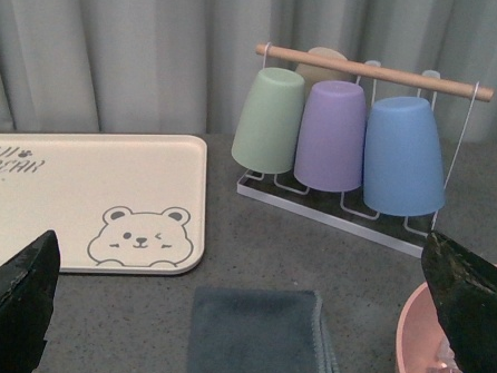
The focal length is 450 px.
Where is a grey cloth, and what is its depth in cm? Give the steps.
Location: (259, 343)
Endpoints: (188, 346), (331, 346)
Size in pixels = 331 - 188 = 143 px
Real size ≈ 12.0 cm
Distance from the camera = focal length * real size / size in pixels = 450 * 12.0 / 143 = 37.8 cm
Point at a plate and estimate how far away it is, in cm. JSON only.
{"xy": [120, 198], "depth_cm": 56.7}
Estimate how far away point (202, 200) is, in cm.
55.1
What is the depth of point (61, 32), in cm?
62.5
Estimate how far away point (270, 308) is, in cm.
40.3
